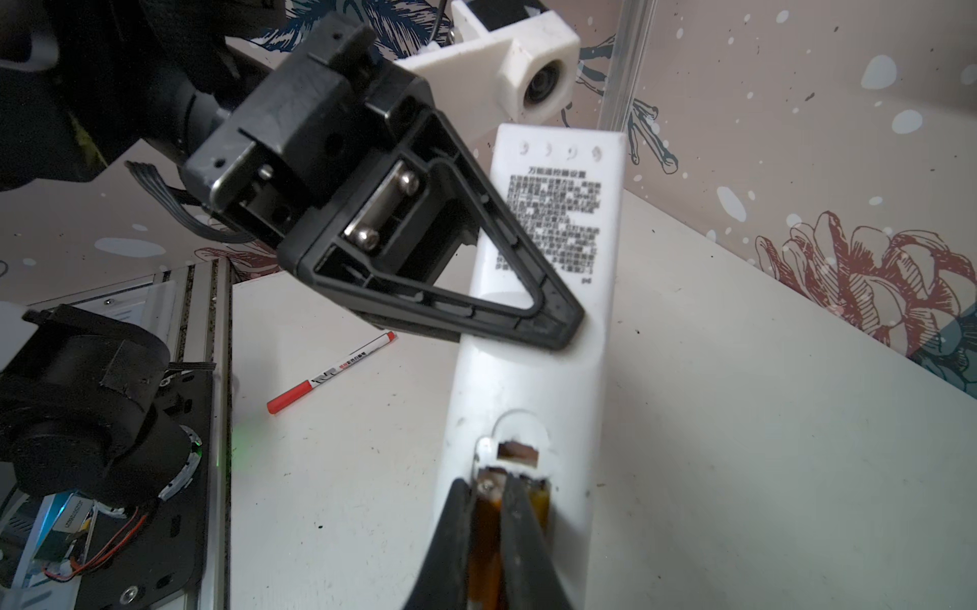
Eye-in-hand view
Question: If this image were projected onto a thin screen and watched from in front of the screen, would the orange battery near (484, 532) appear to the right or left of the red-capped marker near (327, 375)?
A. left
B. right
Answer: B

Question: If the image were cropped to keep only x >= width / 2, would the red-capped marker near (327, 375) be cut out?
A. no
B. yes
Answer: B

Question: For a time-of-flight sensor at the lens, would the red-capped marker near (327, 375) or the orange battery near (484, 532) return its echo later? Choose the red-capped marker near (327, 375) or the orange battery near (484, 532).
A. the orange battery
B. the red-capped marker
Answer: B

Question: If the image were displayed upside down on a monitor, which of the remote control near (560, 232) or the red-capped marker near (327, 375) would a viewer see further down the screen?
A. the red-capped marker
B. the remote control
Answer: B

